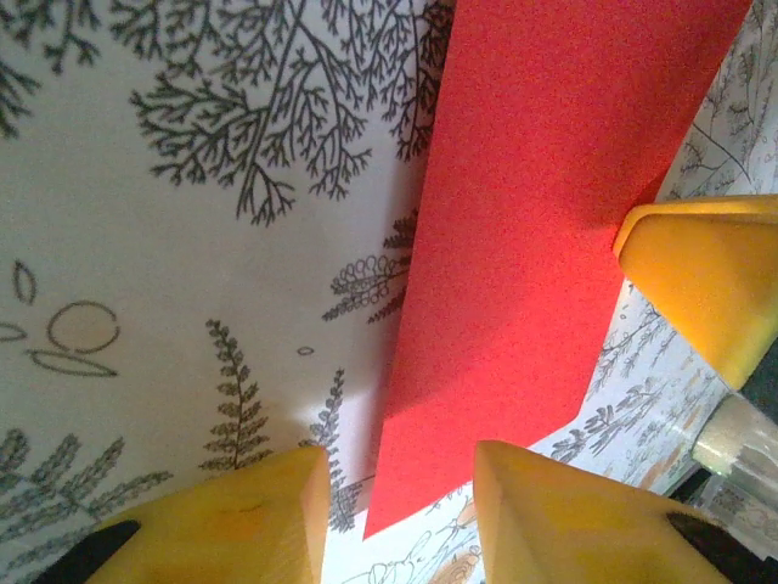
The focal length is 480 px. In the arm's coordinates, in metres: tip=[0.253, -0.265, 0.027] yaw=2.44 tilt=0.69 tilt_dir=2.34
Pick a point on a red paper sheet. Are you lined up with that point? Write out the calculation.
Red paper sheet: at (535, 207)
Where the gripper would land if it went straight down: (365, 431)
Gap right in the image ≈ 0.045 m
Gap up in the image ≈ 0.041 m
Image right, in the arm's axes = (cos(yaw), sin(yaw)) = (cos(2.44), sin(2.44)) = (-0.764, 0.645)
Image up, in the arm's axes = (-sin(yaw), cos(yaw)) = (-0.645, -0.764)
Move = gap right × image right + gap up × image up = 0.045 × (-0.764, 0.645) + 0.041 × (-0.645, -0.764) = (-0.061, -0.002) m
New position = tip + move = (0.253, -0.265) + (-0.061, -0.002) = (0.192, -0.267) m
Length of the move = √((-0.061)² + (-0.002)²) = 0.061 m
Lined up (within 0.02 m)? 0.061 ≥ 0.02, so no
